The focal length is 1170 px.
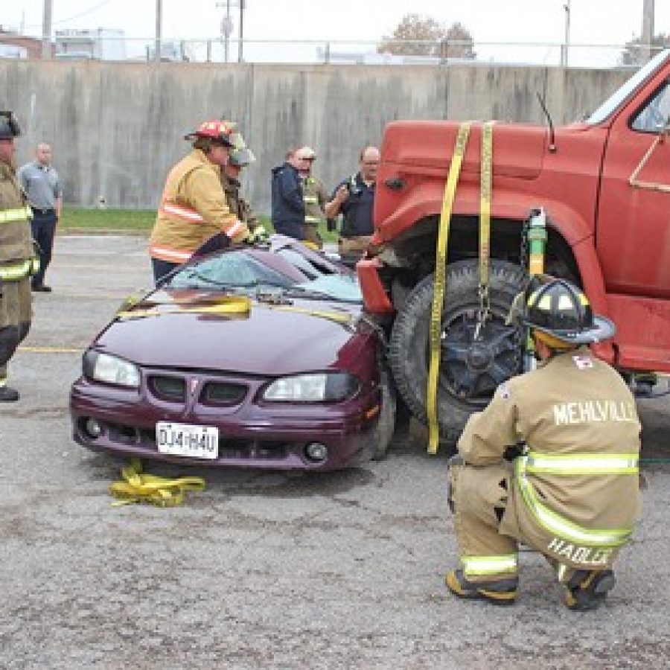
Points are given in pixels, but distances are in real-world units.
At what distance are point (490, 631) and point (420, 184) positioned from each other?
288 centimetres

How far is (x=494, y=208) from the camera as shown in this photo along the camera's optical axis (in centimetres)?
607

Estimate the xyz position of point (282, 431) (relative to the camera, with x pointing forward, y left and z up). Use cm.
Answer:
(551, 25, -45)

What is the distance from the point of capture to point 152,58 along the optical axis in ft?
103

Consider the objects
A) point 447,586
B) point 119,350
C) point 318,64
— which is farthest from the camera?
point 318,64

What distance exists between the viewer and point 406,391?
6.38 meters

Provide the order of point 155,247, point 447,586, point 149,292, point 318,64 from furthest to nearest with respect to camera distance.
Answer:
point 318,64
point 155,247
point 149,292
point 447,586

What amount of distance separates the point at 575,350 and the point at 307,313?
2.35 m

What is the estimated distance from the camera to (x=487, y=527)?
14.4 ft

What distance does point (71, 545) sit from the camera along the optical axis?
16.1ft

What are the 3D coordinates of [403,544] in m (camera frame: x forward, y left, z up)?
(5.08, -0.30, -0.91)

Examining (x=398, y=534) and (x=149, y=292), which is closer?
(x=398, y=534)

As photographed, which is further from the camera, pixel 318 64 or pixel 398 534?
pixel 318 64

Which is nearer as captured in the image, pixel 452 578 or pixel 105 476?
pixel 452 578

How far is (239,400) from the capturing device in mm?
5625

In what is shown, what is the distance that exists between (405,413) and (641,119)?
85.0 inches

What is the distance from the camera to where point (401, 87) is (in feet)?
94.8

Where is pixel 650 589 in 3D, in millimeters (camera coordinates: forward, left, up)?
(4621, -1247, -1006)

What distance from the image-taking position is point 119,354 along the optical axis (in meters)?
5.88

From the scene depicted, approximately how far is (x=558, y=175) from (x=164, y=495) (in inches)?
102

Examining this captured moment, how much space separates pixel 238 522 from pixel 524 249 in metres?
2.05

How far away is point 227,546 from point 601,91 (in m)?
24.4

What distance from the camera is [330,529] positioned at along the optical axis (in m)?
5.25
